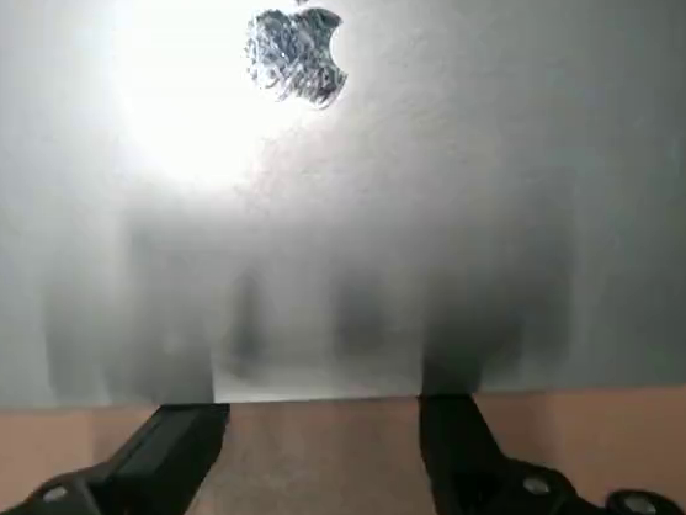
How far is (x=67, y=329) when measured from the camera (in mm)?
139

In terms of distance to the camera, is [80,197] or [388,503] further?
[388,503]

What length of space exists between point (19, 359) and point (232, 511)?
8.1 centimetres

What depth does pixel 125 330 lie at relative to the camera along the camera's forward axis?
0.138 meters

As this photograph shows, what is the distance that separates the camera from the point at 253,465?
0.155 m

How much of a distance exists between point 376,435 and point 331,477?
2.0 cm

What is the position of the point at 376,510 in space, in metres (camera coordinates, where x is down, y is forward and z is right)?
(0.084, 0.158, 0.011)

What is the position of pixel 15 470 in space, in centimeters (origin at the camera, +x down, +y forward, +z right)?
(6.7, 15.2, -10.3)

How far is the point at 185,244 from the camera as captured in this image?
132mm

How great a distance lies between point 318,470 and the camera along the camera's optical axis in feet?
0.513

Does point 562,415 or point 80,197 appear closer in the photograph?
point 80,197

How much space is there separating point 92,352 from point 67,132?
63 millimetres

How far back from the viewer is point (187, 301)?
13.6 centimetres

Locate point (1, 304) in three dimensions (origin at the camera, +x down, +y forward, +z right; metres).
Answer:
(0.014, 0.138, -0.098)

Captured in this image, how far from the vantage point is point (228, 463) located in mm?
155

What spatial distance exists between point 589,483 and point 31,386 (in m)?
0.181

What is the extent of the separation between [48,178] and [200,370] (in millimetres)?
68

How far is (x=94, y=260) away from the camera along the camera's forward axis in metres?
0.134

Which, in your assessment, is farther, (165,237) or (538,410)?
(538,410)

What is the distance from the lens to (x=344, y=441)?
6.12 inches
